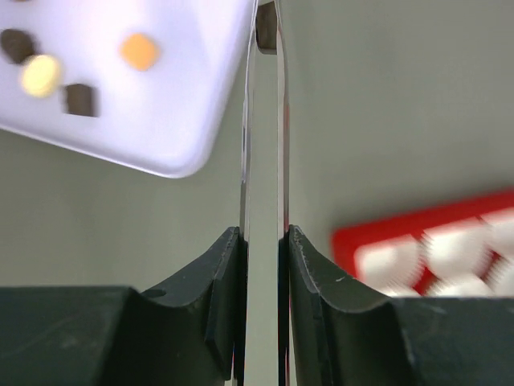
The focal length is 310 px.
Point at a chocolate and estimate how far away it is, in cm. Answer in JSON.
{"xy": [79, 94], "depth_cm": 26.6}
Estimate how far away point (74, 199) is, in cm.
29.6
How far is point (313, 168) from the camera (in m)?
0.325
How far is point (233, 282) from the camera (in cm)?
11.1
